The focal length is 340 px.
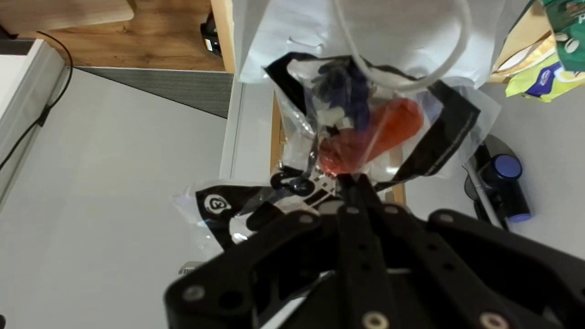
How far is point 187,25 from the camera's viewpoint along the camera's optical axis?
1519mm

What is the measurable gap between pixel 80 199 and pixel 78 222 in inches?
4.27

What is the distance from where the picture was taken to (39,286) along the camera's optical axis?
1366mm

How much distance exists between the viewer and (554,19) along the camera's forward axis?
1.399ft

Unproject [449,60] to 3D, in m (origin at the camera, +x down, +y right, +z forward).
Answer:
(-0.096, 0.141, 0.306)

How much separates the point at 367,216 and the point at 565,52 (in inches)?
16.58

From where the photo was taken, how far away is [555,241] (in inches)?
39.25

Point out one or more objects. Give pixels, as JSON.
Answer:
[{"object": "handle", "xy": [432, 80]}]

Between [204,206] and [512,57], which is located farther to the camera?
[512,57]

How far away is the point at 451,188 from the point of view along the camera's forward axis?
4.255 feet

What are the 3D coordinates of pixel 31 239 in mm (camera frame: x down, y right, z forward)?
(314, -1120, 1428)

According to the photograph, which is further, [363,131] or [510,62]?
[510,62]

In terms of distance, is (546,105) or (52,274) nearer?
(546,105)

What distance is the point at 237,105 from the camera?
5.147 ft

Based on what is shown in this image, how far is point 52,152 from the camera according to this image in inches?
62.80

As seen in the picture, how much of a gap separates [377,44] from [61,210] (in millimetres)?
1647

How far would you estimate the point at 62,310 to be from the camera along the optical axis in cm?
135.0

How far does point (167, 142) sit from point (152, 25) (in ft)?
1.824
